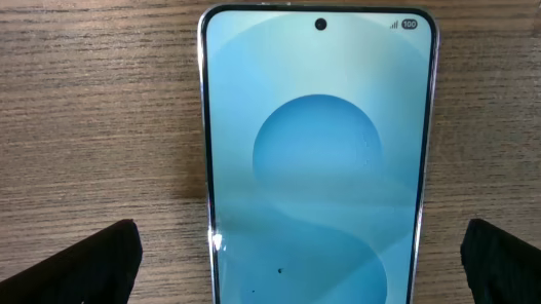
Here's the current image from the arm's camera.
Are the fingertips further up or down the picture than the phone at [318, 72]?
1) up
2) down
2)
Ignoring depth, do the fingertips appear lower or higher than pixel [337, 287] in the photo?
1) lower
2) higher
2)
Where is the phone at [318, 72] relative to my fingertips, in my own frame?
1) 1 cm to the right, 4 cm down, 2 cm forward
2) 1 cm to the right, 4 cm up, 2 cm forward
2)
